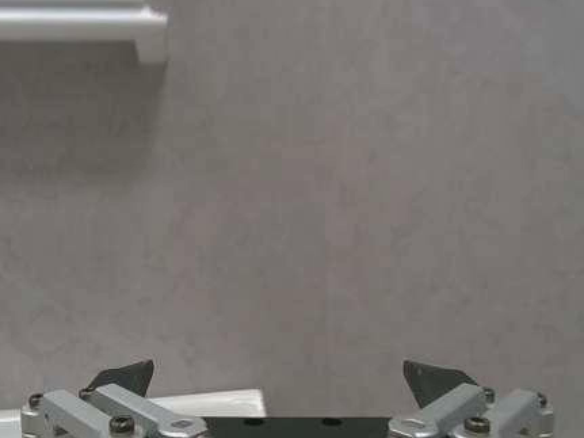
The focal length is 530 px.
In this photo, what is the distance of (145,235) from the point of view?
56.5cm

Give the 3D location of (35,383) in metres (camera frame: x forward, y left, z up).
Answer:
(0.548, 0.280, -0.180)

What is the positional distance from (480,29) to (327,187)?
259 millimetres

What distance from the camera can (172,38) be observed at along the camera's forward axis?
0.562 meters

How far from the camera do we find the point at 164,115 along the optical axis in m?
0.563

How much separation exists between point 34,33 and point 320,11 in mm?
303

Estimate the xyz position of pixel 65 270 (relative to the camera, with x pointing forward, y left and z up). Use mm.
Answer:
(548, 243, -55)

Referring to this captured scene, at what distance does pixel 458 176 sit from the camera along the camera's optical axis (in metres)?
0.647

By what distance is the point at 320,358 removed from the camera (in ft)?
2.034

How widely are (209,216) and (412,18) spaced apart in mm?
322

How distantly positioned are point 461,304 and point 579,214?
191 mm

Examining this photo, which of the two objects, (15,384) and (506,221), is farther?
(506,221)

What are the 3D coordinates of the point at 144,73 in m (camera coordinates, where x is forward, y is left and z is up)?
(0.556, 0.156, 0.153)

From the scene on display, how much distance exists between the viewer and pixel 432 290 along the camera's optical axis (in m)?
0.649

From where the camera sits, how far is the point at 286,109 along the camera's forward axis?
0.594m

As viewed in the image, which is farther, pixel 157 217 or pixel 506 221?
pixel 506 221

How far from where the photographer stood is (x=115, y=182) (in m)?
0.555

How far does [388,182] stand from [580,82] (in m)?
0.275

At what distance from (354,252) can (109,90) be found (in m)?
0.325

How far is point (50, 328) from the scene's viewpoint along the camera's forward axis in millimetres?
548
